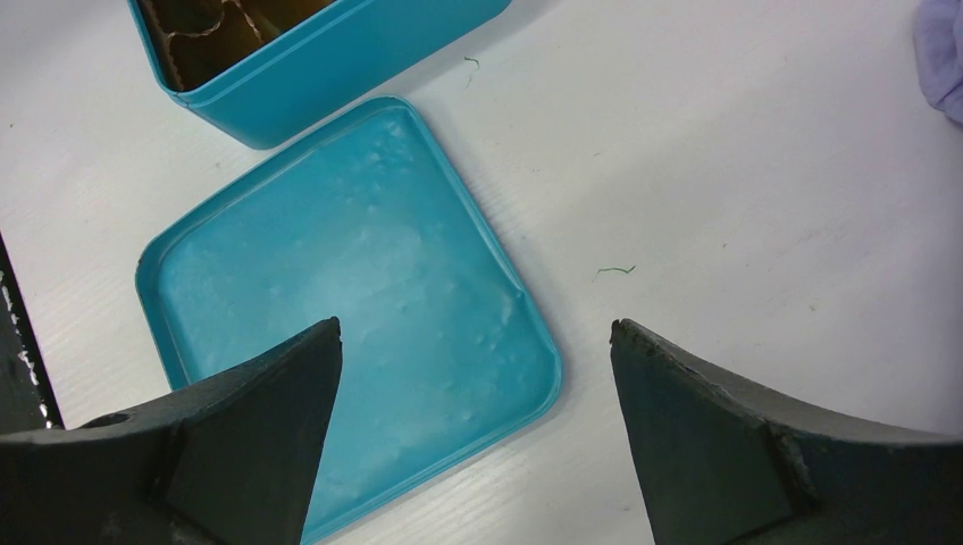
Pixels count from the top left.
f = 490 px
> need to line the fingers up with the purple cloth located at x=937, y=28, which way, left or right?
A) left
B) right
B)
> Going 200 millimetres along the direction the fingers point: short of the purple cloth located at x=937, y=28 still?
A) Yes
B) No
B)
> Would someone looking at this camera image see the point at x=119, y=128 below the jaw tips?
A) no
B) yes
A)
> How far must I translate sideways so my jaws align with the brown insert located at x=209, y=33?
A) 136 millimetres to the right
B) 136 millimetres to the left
B)
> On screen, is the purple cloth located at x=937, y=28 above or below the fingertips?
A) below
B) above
B)
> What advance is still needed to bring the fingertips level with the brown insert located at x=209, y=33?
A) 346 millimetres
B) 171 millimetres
B)
